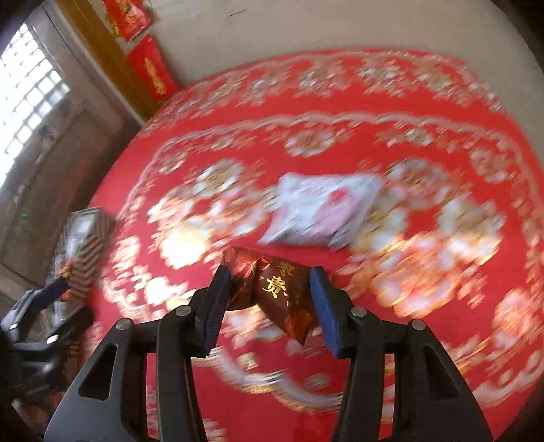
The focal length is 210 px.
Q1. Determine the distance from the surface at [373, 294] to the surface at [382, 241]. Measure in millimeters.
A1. 38 mm

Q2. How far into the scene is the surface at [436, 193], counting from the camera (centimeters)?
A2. 12.7 cm

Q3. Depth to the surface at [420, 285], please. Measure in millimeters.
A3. 105 mm

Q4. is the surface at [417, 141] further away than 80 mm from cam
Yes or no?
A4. Yes

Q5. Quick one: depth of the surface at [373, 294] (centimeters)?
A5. 11.6 cm

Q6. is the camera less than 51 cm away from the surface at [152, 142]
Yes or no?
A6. Yes

